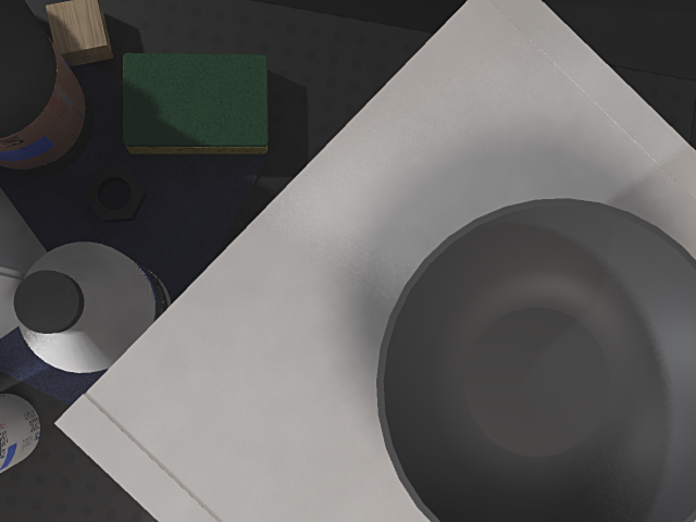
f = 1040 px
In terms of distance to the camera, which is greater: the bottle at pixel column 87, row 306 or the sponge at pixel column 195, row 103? sponge
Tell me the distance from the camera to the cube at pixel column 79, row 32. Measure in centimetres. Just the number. 75.9
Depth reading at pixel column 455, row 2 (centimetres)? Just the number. 156.7
